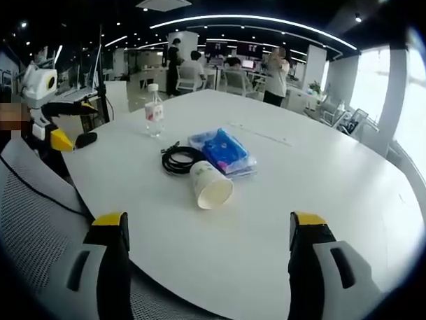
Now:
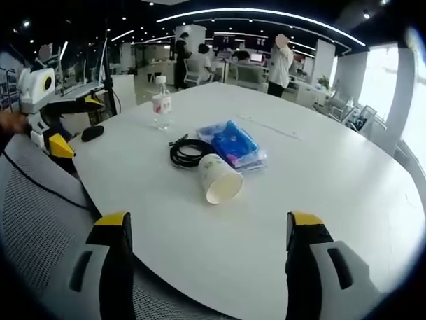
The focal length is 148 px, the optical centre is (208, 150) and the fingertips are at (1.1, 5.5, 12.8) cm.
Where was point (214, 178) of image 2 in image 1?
[205, 184]
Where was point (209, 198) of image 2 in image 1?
[200, 203]
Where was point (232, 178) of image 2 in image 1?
[223, 185]
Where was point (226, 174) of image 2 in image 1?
[217, 181]
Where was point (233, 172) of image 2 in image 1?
[223, 178]
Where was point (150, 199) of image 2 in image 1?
[143, 205]
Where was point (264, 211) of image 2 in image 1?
[256, 216]
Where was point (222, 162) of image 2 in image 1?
[213, 168]
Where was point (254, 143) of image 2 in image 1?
[244, 149]
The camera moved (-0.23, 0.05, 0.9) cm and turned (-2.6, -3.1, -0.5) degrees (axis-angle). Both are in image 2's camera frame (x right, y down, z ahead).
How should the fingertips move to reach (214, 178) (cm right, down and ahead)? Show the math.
Same point in image 1: (205, 184)
Lens distortion: small
With the camera's turn undone = (205, 184) rotated by (2.6, 3.1, 0.5) degrees = (213, 177)
Shift in x = 213 − 214 = -1 px, too small to triangulate
Depth ≈ 24.4 cm
Right of the camera = (x − centre x) × depth / focal length = (214 − 208) × 24.4 / 148 = 1.0 cm
Down from the camera = (y − centre y) × depth / focal length = (178 − 150) × 24.4 / 148 = 4.6 cm
From the fingertips = (right, down, depth) − fingertips = (1.0, 4.6, 24.4) − (1.1, 5.5, 12.8) = (-0.1, -0.9, 11.6) cm
Between the fingers? no
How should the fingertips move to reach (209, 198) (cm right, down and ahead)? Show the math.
Same point in image 1: (200, 203)
Lens distortion: small
With the camera's turn undone = (200, 203) rotated by (2.6, 3.1, 0.5) degrees = (208, 195)
Shift in y = 195 − 198 = -3 px, too small to triangulate
Depth ≈ 25.4 cm
Right of the camera ≈ 0.2 cm
Down from the camera ≈ 8.6 cm
From the fingertips = (right, down, depth) − fingertips = (0.2, 8.6, 25.4) − (1.1, 5.5, 12.8) = (-0.9, 3.1, 12.6) cm
Between the fingers? no
